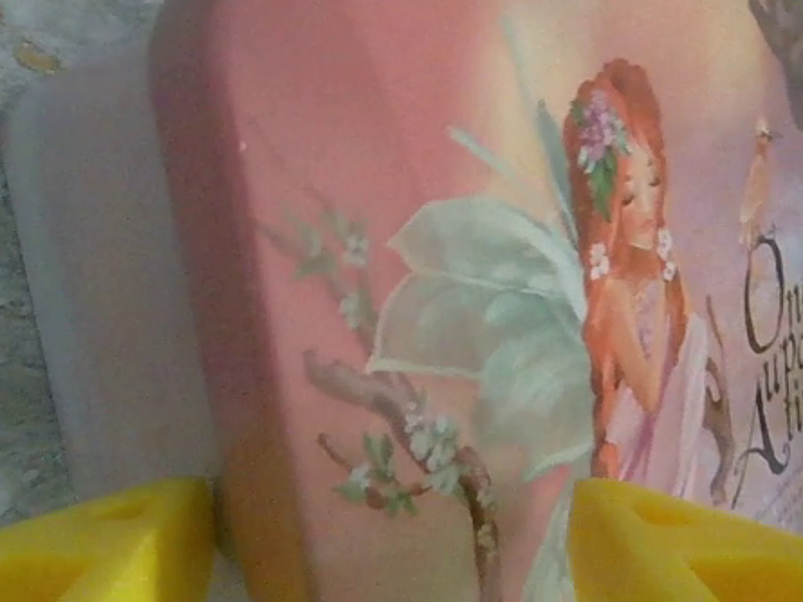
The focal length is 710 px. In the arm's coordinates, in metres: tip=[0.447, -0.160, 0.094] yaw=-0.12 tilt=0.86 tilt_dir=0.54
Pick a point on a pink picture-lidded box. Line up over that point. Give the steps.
Pink picture-lidded box: at (526, 222)
Going straight down, the gripper lands at: (390, 517)
Gap right in the image ≈ 0.018 m
Gap up in the image ≈ 0.039 m
Image right, in the arm's axes = (cos(yaw), sin(yaw)) = (cos(-0.12), sin(-0.12)) = (0.993, -0.120)
Image up, in the arm's axes = (-sin(yaw), cos(yaw)) = (0.120, 0.993)
Move = gap right * image right + gap up * image up = 0.018 * (0.993, -0.120) + 0.039 * (0.120, 0.993) = (0.023, 0.037) m
Goal = tip + move = (0.447, -0.160) + (0.023, 0.037) = (0.470, -0.123) m
Length of the move = sqrt(0.023^2 + 0.037^2) = 0.044 m
Lined up to begin with (within 0.02 m)? 0.044 >= 0.02, so no
